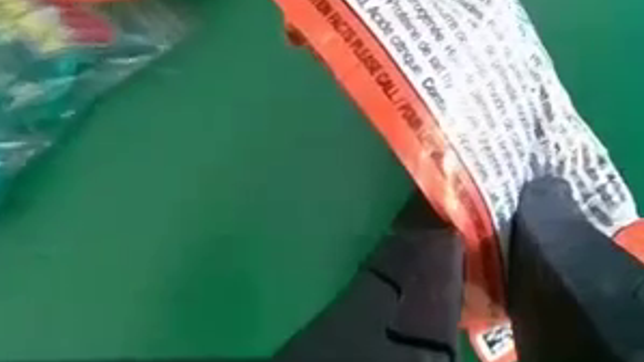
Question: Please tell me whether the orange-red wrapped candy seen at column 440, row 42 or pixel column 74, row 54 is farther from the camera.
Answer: pixel column 74, row 54

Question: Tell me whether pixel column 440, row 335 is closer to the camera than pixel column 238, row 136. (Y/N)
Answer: Y

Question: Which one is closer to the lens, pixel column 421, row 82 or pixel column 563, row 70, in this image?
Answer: pixel column 421, row 82

